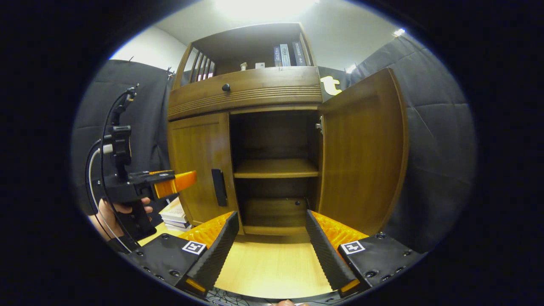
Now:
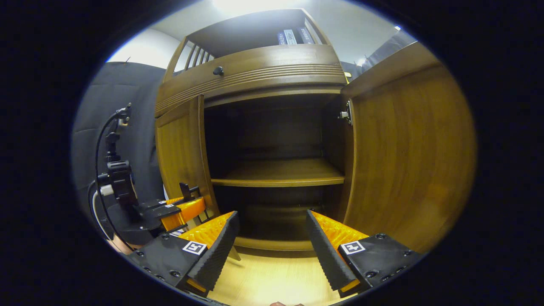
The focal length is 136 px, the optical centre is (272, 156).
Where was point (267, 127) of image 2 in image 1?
[257, 132]
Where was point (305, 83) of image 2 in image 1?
[290, 99]
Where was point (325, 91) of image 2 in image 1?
[306, 105]
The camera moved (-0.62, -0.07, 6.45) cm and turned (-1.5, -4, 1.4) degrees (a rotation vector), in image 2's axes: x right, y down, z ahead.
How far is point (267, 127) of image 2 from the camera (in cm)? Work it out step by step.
In image 1: (257, 132)
Lens distortion: small
With the camera's turn undone = (257, 132) rotated by (1.5, 4, -1.4) degrees = (266, 129)
Parallax in y = 129 - 127 = 2 px, too small to triangulate
Depth by eye ≈ 64.5 cm
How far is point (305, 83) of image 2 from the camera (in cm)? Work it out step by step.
In image 1: (290, 99)
Lens distortion: too large to triangulate
Depth by eye ≈ 23.6 cm
